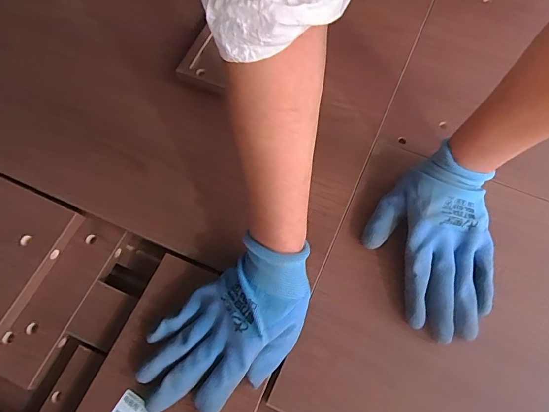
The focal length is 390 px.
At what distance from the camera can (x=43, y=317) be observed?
42.5 centimetres

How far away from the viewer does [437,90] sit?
0.492 metres

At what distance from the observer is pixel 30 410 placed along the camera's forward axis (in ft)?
1.304

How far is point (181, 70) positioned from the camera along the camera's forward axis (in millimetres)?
494

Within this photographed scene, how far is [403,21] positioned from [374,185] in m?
0.262

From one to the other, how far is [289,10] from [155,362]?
317 millimetres

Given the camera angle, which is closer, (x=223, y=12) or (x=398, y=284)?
(x=223, y=12)

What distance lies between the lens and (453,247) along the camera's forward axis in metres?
0.377

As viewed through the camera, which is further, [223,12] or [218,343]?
[218,343]

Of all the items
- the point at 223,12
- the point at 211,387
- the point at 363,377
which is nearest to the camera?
the point at 223,12

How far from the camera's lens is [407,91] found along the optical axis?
49.2 centimetres

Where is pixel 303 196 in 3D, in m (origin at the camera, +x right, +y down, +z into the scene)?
(0.025, -0.008, 0.332)

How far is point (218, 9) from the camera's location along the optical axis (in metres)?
0.253

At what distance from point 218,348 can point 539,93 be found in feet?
1.114

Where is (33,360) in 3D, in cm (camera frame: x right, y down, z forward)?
(-25.0, 16.0, 41.1)

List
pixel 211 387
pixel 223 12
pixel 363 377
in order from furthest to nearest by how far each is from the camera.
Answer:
pixel 363 377, pixel 211 387, pixel 223 12

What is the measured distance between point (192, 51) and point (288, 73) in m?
0.262

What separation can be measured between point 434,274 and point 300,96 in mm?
219

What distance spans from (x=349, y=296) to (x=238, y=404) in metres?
0.149

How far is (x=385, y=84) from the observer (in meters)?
0.491

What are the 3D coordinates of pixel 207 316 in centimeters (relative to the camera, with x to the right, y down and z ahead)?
(-6.3, 10.4, 36.6)

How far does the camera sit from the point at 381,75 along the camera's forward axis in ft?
1.623

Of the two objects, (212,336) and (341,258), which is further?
(341,258)
